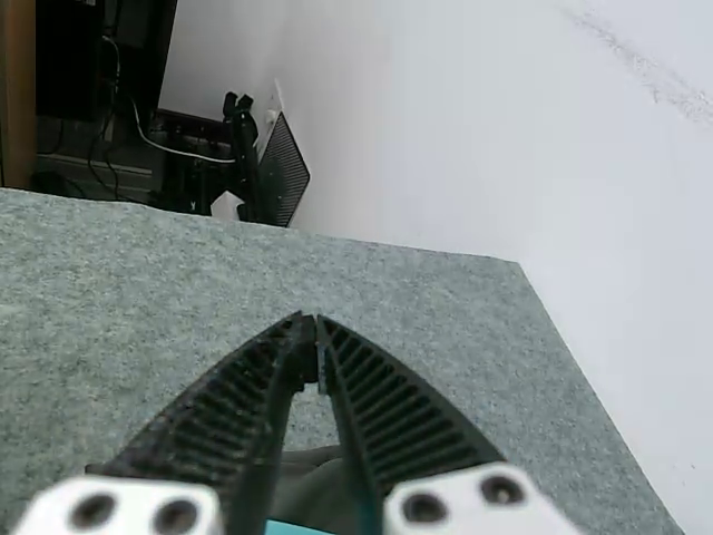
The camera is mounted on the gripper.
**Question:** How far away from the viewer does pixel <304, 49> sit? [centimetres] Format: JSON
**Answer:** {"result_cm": 117}

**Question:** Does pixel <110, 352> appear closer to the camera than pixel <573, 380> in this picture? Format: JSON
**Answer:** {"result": true}

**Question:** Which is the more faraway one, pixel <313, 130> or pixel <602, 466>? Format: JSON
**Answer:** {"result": "pixel <313, 130>"}

